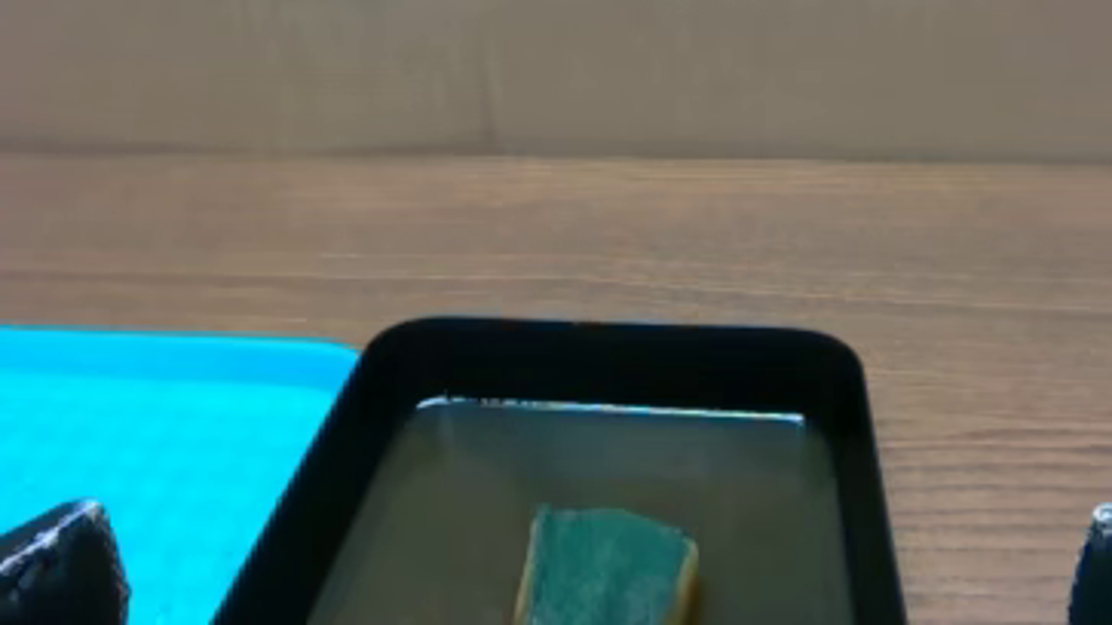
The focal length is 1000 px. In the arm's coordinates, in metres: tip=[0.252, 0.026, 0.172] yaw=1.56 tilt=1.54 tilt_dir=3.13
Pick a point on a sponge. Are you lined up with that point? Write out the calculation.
Sponge: pixel (611, 565)
Where the gripper would land, going straight down: below the image
Offset right in the image: about -0.001 m
Offset up in the image: about 0.140 m
Image right, in the arm's axes = (cos(yaw), sin(yaw)) = (cos(1.56), sin(1.56)) = (0.011, 1.000)
Image up, in the arm's axes = (-sin(yaw), cos(yaw)) = (-1.000, 0.011)
Move = offset right * image right + offset up * image up = -0.001 * (0.011, 1.000) + 0.140 * (-1.000, 0.011) = (-0.140, 0.001) m
New position = tip + move = (0.252, 0.026) + (-0.140, 0.001) = (0.112, 0.027) m
Length of the move = sqrt((-0.140)^2 + 0.001^2) = 0.140 m
Lined up (within 0.02 m)? 0.140 >= 0.02, so no
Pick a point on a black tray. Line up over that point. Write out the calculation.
Black tray: pixel (693, 424)
Where the gripper would land, going straight down: below the image
Offset right in the image: about 0.031 m
Offset up in the image: about 0.240 m
Image right, in the arm's axes = (cos(yaw), sin(yaw)) = (cos(1.56), sin(1.56)) = (0.011, 1.000)
Image up, in the arm's axes = (-sin(yaw), cos(yaw)) = (-1.000, 0.011)
Move = offset right * image right + offset up * image up = 0.031 * (0.011, 1.000) + 0.240 * (-1.000, 0.011) = (-0.240, 0.034) m
New position = tip + move = (0.252, 0.026) + (-0.240, 0.034) = (0.012, 0.060) m
Length of the move = sqrt((-0.240)^2 + 0.034^2) = 0.242 m
Lined up to begin with (within 0.02 m)? 0.242 >= 0.02, so no
